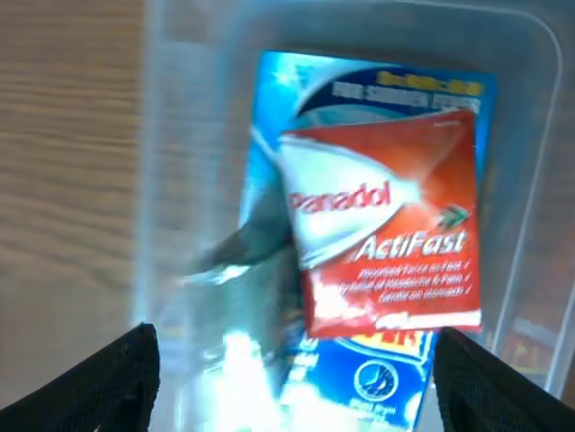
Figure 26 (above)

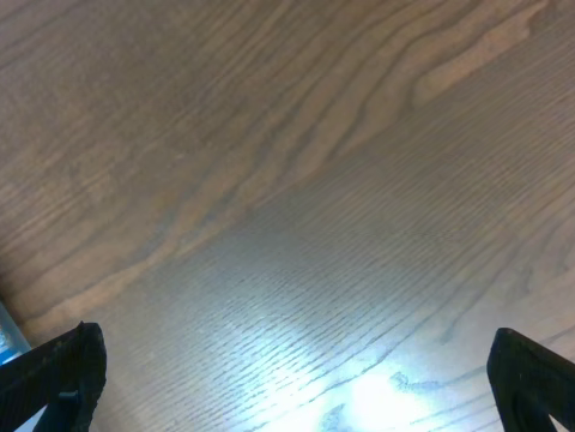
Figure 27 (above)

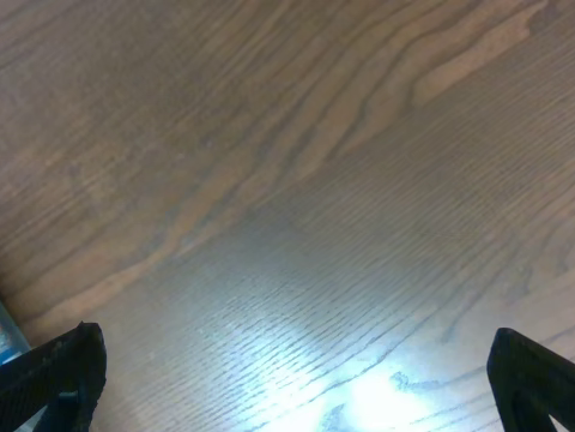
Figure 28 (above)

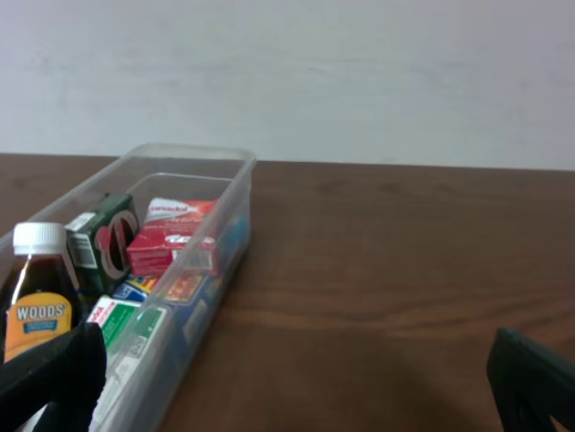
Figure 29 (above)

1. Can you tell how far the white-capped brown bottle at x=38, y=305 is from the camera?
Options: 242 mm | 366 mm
242 mm
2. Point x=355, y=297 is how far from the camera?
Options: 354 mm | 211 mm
354 mm
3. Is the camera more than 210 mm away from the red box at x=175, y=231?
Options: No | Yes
Yes
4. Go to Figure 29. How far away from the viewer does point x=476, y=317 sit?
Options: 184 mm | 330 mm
330 mm
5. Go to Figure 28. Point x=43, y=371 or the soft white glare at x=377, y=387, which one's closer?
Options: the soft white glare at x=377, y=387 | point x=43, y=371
point x=43, y=371
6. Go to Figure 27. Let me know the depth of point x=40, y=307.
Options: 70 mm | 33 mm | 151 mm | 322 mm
322 mm
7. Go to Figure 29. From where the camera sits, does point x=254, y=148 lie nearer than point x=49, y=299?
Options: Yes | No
No
